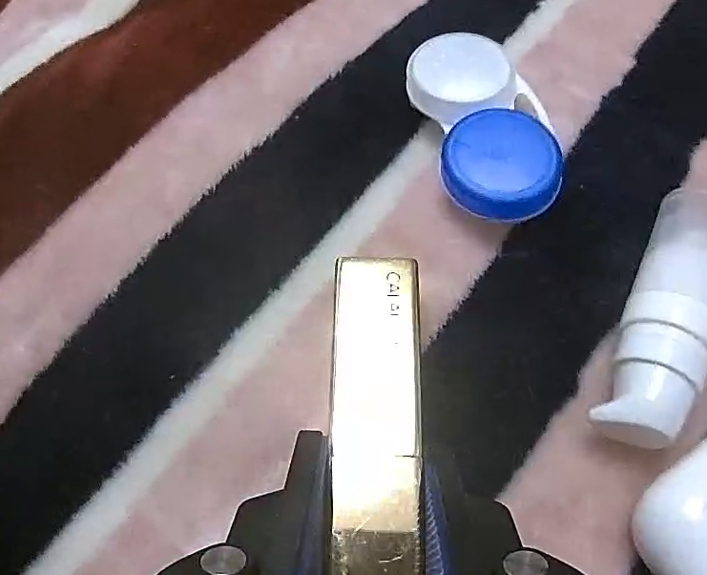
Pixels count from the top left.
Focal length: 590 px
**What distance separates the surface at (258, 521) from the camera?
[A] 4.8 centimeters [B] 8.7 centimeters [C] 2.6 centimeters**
[B]

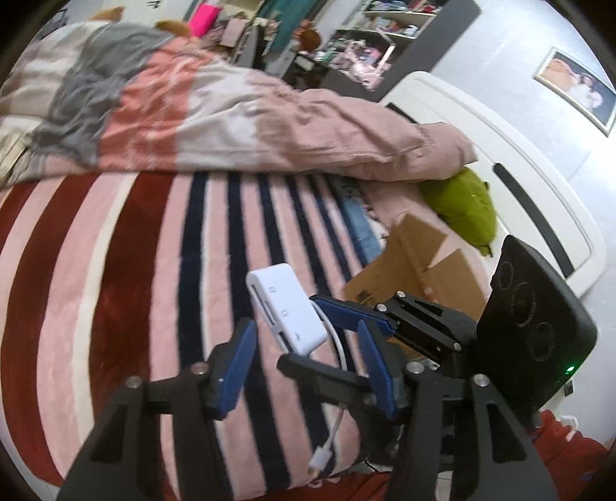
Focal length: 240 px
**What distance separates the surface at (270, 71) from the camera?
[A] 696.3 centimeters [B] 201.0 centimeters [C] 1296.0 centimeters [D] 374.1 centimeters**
[B]

